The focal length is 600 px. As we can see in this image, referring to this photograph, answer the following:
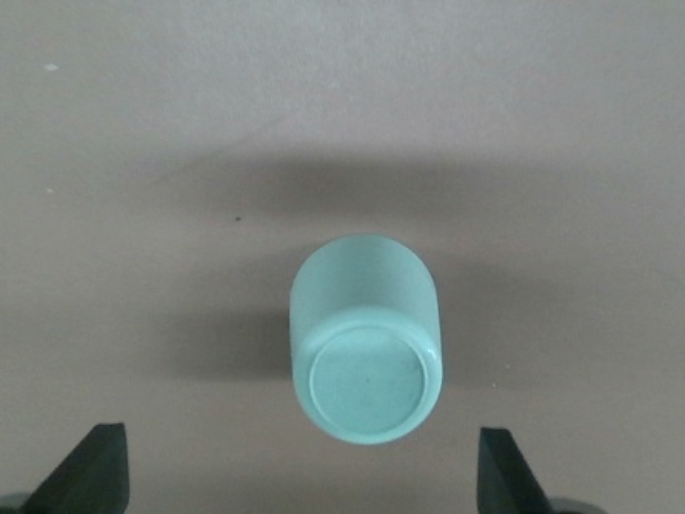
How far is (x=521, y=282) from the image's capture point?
0.979 feet

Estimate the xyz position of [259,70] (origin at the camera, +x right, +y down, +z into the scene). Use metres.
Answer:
(-0.039, -0.087, 0.273)

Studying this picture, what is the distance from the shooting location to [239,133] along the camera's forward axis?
0.281 metres

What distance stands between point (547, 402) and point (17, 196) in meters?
0.288

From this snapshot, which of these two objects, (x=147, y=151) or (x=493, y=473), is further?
(x=147, y=151)

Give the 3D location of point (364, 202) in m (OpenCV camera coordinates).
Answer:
(0.010, -0.027, 0.289)

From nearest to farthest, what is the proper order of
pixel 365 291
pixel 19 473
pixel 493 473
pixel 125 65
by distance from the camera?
pixel 493 473
pixel 365 291
pixel 125 65
pixel 19 473

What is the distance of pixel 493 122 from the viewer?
27.8 centimetres

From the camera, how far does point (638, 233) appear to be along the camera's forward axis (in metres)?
0.291

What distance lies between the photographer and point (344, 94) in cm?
27.5

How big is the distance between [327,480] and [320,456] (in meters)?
0.015

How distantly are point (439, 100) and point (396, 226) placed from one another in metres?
0.064

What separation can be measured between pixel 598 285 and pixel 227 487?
8.80 inches

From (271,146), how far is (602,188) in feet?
0.528

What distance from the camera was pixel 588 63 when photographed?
270mm

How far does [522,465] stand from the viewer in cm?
13.0

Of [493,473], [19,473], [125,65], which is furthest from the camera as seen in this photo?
[19,473]

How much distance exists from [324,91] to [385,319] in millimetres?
116

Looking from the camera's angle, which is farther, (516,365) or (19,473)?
(19,473)

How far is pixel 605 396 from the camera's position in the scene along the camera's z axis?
314 mm

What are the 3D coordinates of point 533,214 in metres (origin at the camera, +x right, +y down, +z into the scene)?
(0.093, -0.021, 0.289)

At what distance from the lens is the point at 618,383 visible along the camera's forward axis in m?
0.312
